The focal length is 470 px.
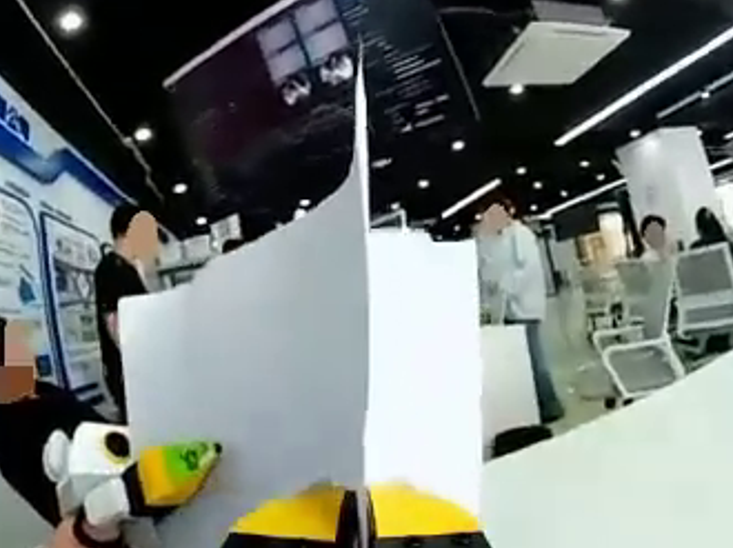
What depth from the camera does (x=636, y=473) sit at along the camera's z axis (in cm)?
42.3

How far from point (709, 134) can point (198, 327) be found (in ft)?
23.717

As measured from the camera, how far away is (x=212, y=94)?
0.867 m

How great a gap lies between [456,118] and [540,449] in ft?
1.699

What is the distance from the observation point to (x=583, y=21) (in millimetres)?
2629

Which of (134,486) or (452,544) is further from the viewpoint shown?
(134,486)

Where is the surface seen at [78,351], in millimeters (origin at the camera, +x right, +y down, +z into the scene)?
(-1707, 464, 2377)

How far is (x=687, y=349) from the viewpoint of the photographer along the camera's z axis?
2.463 meters

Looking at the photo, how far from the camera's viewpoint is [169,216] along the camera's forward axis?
4717 mm

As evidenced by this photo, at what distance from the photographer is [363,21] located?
0.714m

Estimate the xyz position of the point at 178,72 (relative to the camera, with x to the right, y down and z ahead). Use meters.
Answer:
(-0.402, -0.438, 0.884)

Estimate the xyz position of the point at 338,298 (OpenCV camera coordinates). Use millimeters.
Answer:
(-10, 9, 172)

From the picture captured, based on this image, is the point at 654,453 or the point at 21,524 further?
the point at 21,524

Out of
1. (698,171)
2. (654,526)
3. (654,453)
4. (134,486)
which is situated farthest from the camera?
(698,171)

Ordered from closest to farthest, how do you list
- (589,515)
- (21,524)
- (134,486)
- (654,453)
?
1. (134,486)
2. (589,515)
3. (654,453)
4. (21,524)

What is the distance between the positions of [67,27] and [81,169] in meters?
1.413

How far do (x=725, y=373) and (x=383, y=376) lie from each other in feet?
2.496

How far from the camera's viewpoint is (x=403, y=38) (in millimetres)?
700

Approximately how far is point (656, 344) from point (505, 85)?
2585 millimetres

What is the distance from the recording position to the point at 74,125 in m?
2.795

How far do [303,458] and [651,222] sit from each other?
3.551 metres

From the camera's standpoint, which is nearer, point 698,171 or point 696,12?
point 696,12

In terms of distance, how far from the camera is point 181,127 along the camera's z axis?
92.1cm
